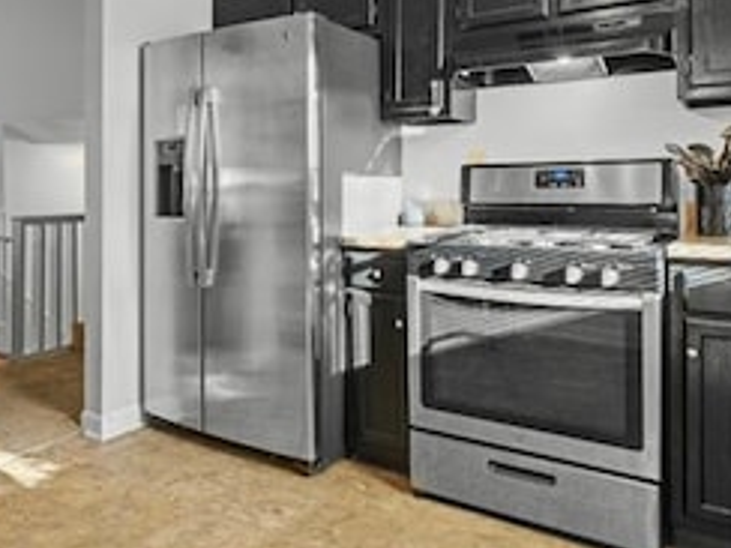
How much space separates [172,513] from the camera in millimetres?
2524

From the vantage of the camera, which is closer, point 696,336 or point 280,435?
point 696,336

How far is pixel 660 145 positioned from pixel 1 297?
4031 millimetres

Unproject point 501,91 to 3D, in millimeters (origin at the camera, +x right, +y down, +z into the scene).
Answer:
(557, -815, 3256)

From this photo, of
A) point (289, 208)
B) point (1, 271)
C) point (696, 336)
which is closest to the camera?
point (696, 336)

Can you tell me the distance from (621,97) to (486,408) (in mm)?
1353

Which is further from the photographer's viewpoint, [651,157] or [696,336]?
[651,157]

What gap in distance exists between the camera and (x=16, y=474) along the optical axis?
2.73m

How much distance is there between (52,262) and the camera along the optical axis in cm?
461

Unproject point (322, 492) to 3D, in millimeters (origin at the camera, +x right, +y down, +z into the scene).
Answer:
(-196, 778, 2804)

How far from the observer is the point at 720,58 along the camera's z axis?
2628 mm

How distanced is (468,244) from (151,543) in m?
1.44

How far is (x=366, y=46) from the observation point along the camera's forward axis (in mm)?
3138

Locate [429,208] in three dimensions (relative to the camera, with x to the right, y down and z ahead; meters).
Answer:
(0.26, -0.32, 3.45)

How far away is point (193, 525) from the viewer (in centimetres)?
245

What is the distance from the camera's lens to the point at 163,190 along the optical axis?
3.19 meters

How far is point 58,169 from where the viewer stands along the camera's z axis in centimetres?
519

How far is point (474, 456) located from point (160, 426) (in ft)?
4.87

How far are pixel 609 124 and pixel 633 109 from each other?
101 millimetres

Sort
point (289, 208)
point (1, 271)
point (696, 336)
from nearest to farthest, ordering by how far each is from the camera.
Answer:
1. point (696, 336)
2. point (289, 208)
3. point (1, 271)

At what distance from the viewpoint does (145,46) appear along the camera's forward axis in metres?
3.16

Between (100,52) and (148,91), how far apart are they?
0.90 ft
